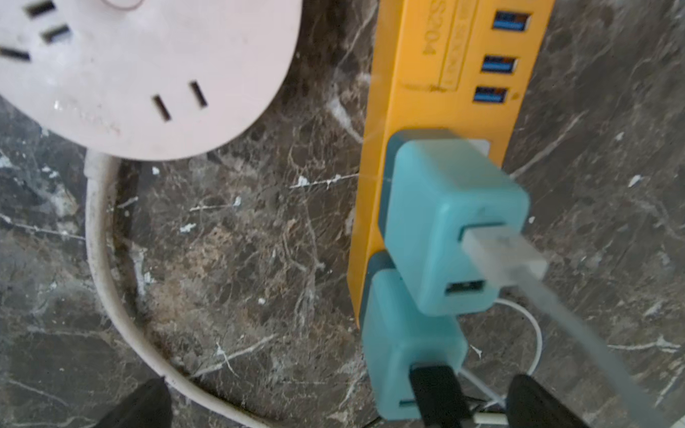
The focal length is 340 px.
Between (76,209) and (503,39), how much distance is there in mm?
184

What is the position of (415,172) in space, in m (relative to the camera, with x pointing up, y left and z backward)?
(0.011, -0.021, -0.098)

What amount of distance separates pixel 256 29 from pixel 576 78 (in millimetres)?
140

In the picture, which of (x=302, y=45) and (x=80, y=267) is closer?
(x=302, y=45)

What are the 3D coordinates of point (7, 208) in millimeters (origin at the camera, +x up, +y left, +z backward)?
(2, 147, -146)

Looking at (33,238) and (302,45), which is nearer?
(302,45)

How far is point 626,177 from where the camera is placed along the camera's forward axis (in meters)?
0.182

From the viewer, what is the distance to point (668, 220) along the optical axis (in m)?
0.202

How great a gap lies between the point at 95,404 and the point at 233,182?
177 mm

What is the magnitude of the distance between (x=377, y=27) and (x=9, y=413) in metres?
0.296

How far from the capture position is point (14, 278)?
0.165 metres

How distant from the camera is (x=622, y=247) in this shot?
8.18 inches

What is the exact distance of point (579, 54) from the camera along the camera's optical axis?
14.5 cm

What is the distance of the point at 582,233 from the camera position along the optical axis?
7.79 inches

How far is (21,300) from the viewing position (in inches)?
6.75

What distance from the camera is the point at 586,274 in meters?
0.216

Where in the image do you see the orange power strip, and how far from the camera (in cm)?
(431, 56), 10.9 cm

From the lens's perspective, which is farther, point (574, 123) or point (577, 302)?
point (577, 302)
